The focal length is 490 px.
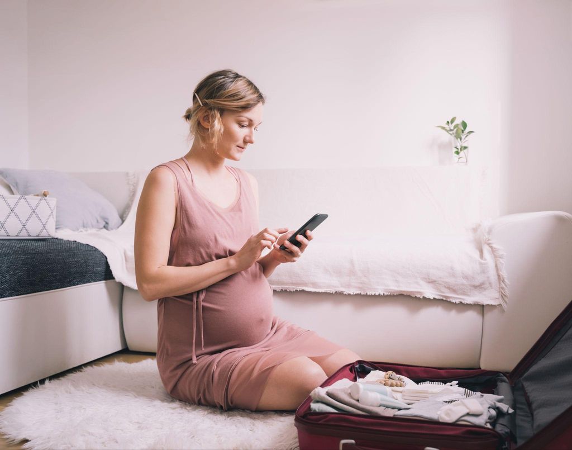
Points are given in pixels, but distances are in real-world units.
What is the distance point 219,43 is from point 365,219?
1519mm

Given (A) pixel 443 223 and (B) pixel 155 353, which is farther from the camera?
(A) pixel 443 223

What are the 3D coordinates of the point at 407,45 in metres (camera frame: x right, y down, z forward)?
(0.70, -1.03, 2.79)

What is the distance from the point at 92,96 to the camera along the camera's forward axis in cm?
333

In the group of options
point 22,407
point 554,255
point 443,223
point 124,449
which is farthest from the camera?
point 443,223

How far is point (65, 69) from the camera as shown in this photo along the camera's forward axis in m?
3.39

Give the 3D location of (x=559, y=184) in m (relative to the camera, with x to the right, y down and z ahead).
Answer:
(1.48, -0.22, 2.62)

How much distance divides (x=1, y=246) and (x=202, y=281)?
731mm

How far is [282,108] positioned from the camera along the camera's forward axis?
9.74 ft

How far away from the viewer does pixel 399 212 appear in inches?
96.6

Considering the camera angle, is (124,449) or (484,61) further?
(484,61)

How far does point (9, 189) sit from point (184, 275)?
175 centimetres

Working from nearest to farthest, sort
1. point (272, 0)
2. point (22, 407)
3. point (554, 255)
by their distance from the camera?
point (22, 407) → point (554, 255) → point (272, 0)

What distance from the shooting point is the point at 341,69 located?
2.89 metres

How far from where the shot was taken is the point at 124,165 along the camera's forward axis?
10.7 ft

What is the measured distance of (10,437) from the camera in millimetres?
1198

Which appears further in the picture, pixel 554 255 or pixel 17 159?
pixel 17 159

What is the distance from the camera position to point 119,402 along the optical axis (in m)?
1.39

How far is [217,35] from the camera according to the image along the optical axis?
308cm

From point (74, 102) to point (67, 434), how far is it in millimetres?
2758

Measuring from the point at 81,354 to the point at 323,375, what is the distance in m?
0.99

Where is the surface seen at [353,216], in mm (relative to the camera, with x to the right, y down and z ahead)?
(348, -46, 2494)

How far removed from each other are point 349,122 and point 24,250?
75.4 inches
